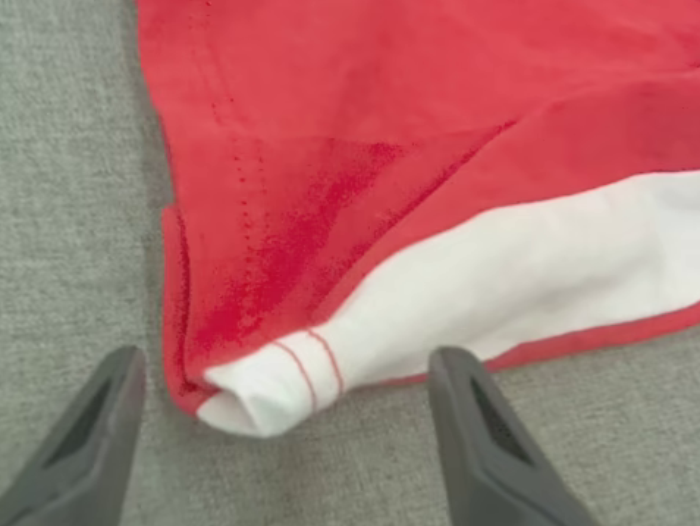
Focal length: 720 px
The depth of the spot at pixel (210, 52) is 15.9 cm.
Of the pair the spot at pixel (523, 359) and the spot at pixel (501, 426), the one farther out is the spot at pixel (523, 359).
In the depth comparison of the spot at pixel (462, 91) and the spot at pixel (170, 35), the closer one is the spot at pixel (170, 35).
